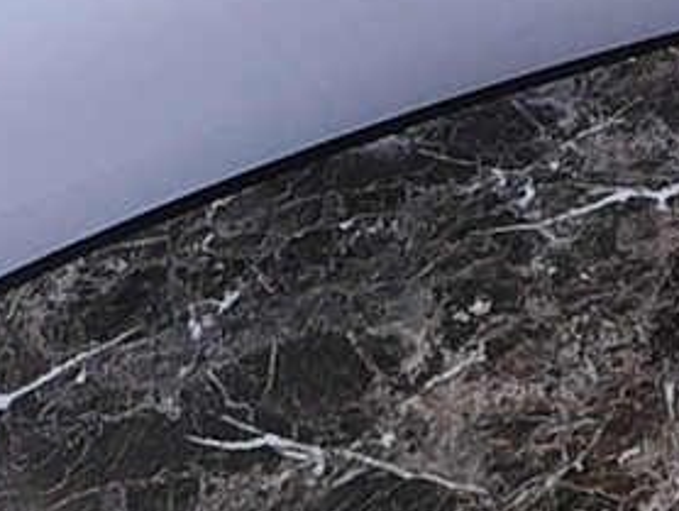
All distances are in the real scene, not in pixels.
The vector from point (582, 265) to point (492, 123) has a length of 15.1 cm.
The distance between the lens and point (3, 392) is 49.7 cm.
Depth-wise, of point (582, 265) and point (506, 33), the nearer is point (582, 265).
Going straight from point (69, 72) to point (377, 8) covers 21.9 cm.
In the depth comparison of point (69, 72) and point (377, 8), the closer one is point (69, 72).
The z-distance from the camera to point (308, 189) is 59.2 cm.
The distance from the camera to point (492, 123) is 63.2 cm.
